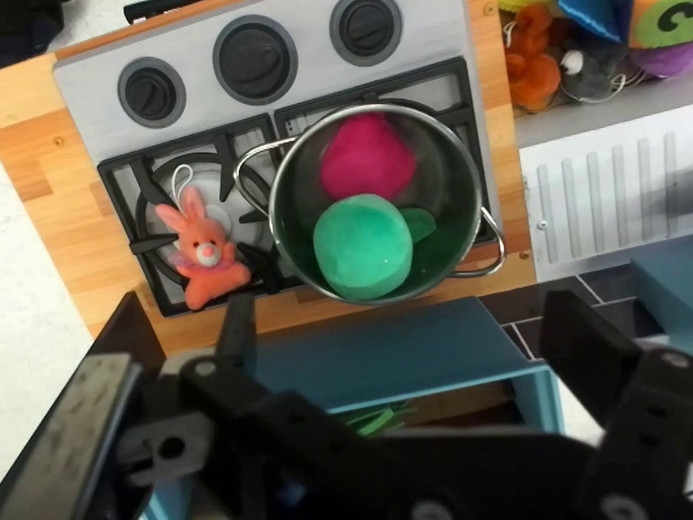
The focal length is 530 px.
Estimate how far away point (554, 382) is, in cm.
28.5
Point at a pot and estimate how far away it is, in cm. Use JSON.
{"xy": [447, 169], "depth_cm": 34.6}
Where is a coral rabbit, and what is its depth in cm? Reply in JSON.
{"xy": [206, 249], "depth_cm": 39.7}
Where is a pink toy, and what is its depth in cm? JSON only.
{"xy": [367, 157], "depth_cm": 33.4}
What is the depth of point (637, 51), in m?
0.412
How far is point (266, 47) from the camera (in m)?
0.363
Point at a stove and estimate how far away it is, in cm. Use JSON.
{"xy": [313, 69], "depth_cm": 37.4}
